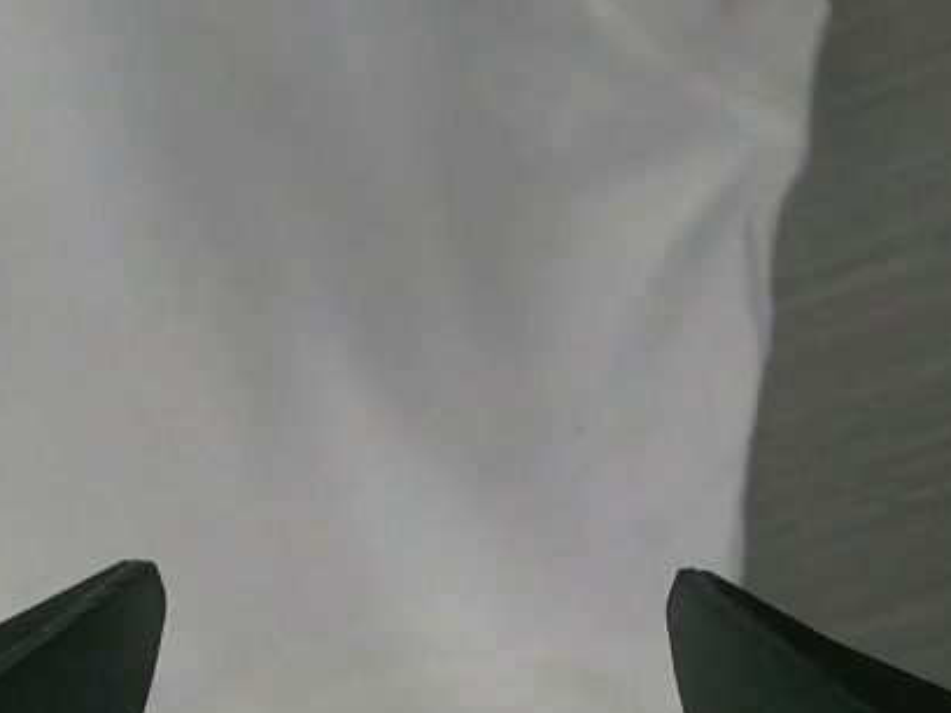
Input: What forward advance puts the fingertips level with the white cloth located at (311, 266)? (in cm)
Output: Looks like 9.9 centimeters.
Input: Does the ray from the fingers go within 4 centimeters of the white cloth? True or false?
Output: true
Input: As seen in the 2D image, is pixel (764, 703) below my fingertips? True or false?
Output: True.
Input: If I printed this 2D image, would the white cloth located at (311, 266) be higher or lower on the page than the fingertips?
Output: In the 2D image, the white cloth located at (311, 266) appears higher than the fingertips.
